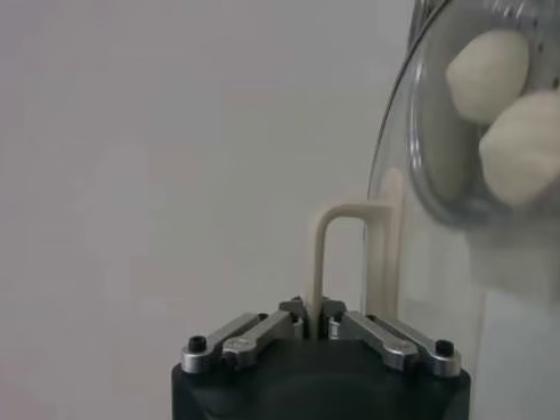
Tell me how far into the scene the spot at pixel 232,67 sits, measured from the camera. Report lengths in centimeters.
Approximately 54.0 centimeters.

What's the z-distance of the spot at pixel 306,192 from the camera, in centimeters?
55.4 centimeters, roughly.

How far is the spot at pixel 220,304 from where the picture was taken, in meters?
0.574 meters, roughly.

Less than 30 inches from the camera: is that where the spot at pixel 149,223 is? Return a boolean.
true

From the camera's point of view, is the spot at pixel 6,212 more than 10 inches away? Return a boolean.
true

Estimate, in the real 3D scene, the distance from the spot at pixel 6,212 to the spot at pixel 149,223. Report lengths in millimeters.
Estimated: 218 millimeters.

